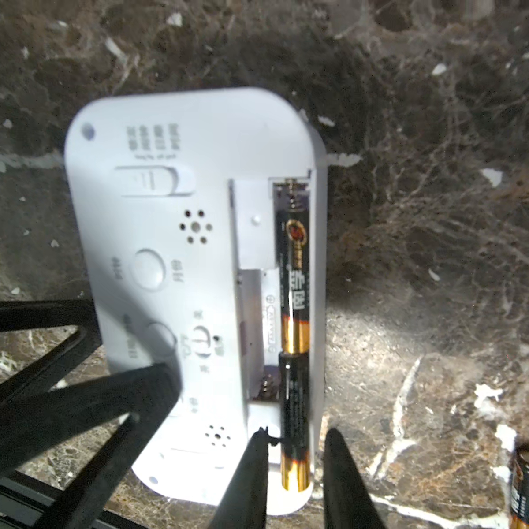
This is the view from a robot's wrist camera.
- Is it untrue that the loose battery seen at (525, 486) is not left of the white alarm seen at (195, 219)?
- no
- Suppose both were swapped for identical balls at the same spots. Which ball would appear tinier, the loose battery seen at (525, 486) or the white alarm seen at (195, 219)?
- the loose battery
- Starting at the white alarm seen at (195, 219) and applying the offset to the loose battery seen at (525, 486) twice, on which side of the loose battery seen at (525, 486) do you land, left or right?
- right
